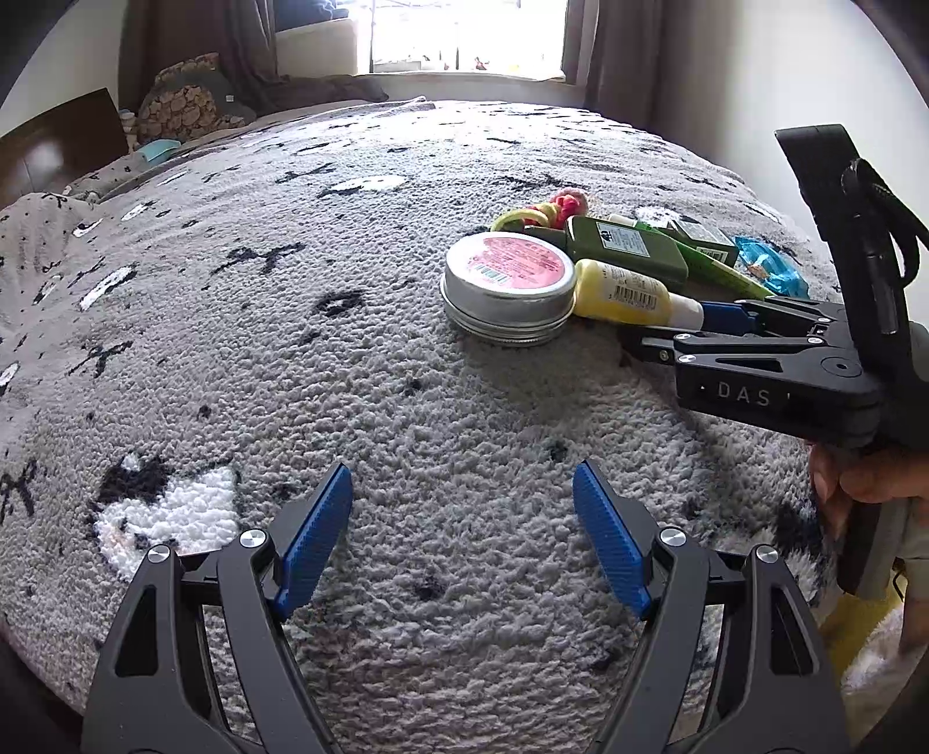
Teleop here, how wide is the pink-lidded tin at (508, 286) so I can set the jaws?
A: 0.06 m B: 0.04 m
A

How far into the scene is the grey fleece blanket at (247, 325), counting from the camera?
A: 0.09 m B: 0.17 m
B

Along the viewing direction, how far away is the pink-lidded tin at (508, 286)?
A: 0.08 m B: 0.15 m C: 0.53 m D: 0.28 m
B

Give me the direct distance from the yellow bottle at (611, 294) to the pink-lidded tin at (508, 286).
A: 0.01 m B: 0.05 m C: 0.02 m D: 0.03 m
B

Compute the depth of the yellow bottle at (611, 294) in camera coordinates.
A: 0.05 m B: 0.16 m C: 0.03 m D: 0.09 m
B

